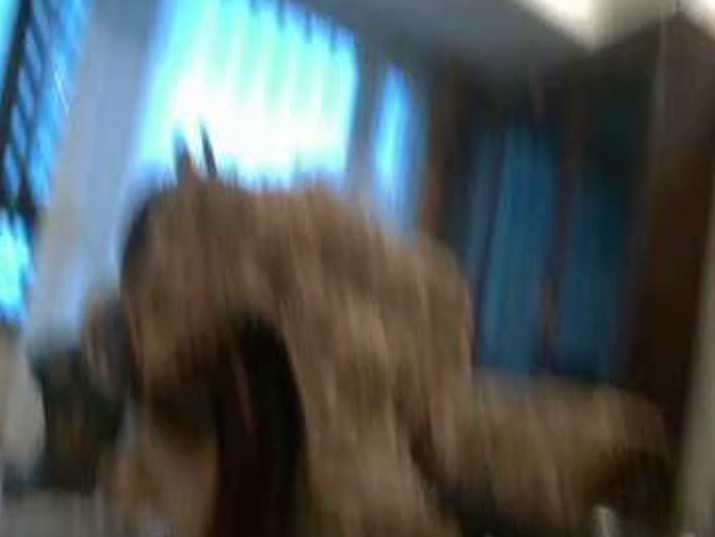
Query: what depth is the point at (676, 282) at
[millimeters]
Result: Approx. 2859 millimeters.
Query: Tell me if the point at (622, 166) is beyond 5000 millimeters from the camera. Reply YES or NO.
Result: NO.
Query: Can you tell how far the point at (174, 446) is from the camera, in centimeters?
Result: Approx. 102.9 centimeters.
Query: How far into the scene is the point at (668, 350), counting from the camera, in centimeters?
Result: Approx. 283.6 centimeters.
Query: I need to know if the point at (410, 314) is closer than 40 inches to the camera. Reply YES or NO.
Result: NO.
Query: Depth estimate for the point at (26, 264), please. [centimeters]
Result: Approx. 318.8 centimeters.
